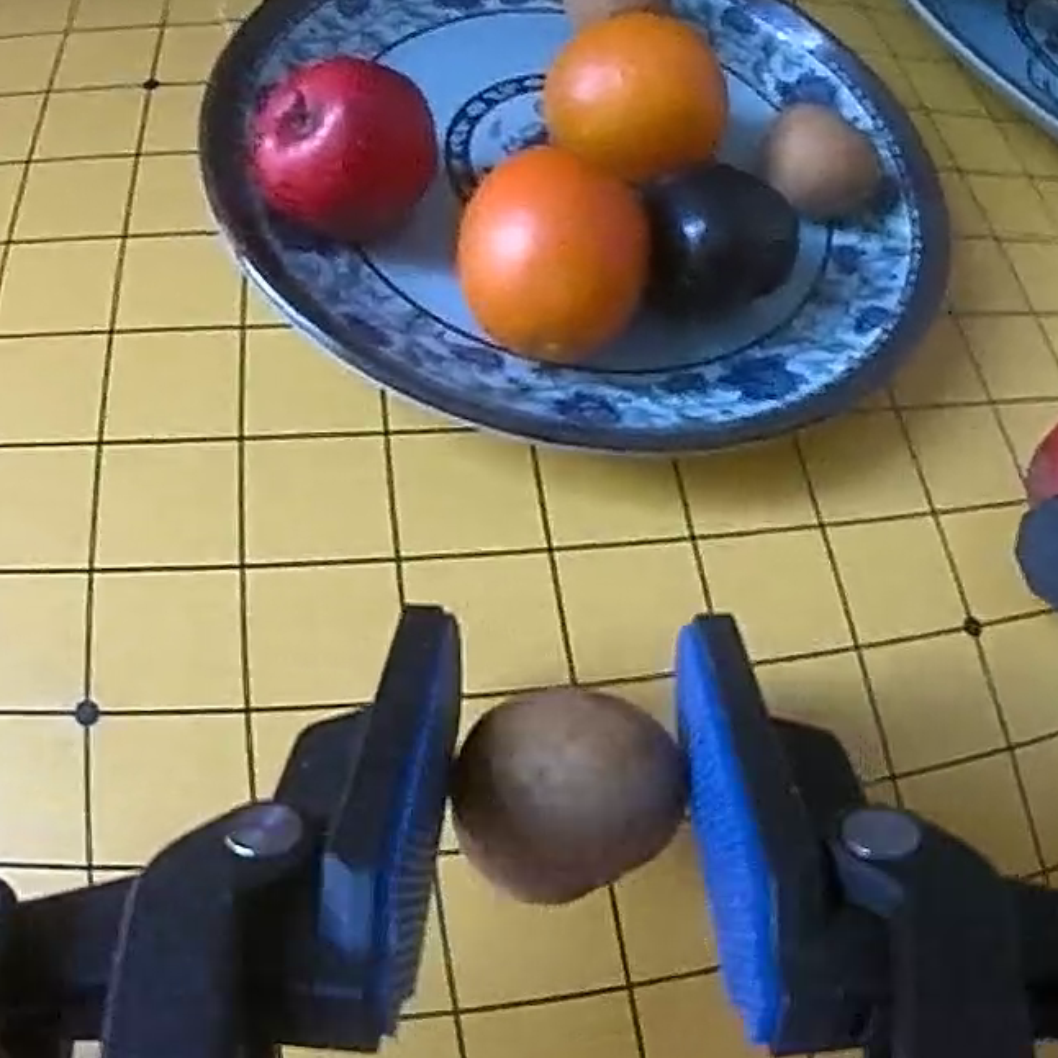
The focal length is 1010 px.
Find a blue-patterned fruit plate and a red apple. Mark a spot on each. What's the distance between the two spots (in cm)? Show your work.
Blue-patterned fruit plate: pixel (863, 346), depth ≈ 17.5 cm
Red apple: pixel (343, 149), depth ≈ 15.6 cm
Gap across the image ≈ 9.5 cm
Depth gap = 17.5 - 15.6 = 1.9 cm
Total distance = √(gap across the image² + depth gap²) = √(9.5² + 1.9²) = 9.7 cm
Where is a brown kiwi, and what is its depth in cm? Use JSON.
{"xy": [569, 796], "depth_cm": 10.2}
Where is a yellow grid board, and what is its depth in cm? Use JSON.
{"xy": [110, 444], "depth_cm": 15.0}
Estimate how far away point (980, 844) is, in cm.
13.6
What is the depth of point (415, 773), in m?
0.088
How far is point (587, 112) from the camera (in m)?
0.178
